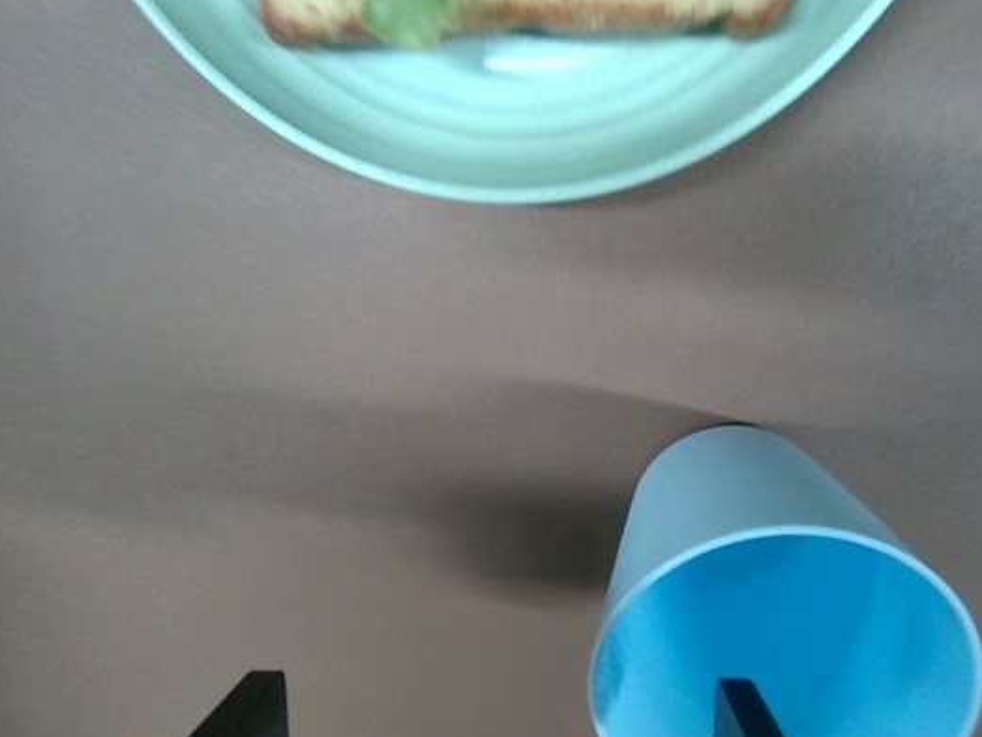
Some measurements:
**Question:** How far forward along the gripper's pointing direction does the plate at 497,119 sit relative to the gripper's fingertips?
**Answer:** 2.5 cm in the pointing direction.

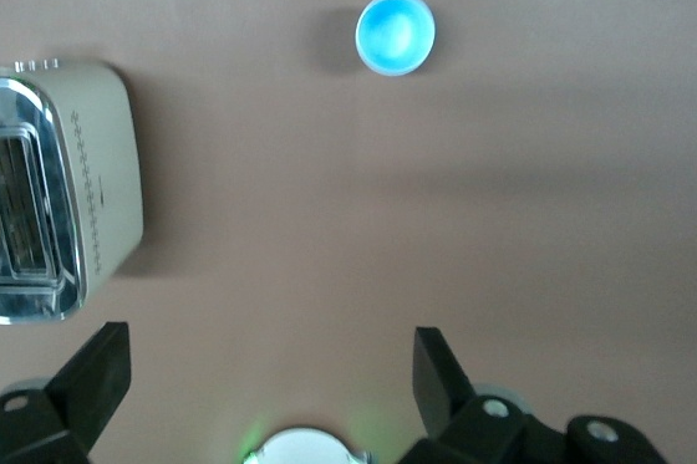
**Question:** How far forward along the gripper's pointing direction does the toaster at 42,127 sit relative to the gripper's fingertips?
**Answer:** 26.9 cm in the pointing direction.

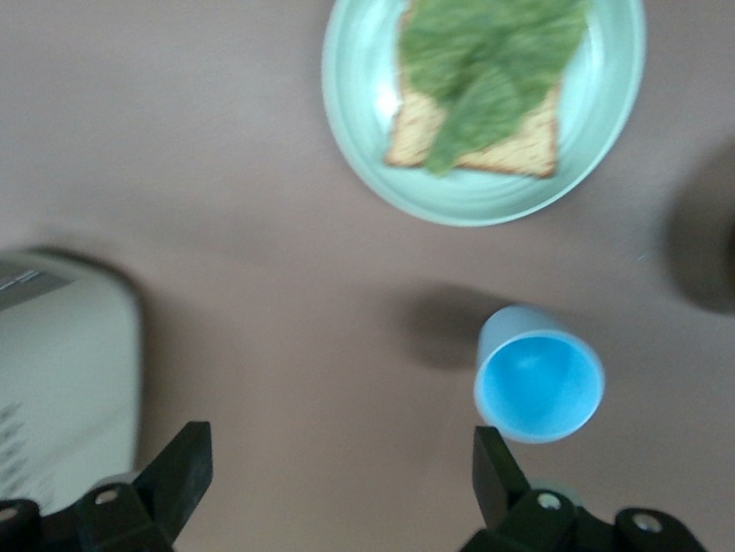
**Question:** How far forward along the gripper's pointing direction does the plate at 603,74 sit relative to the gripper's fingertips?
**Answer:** 14.1 cm in the pointing direction.

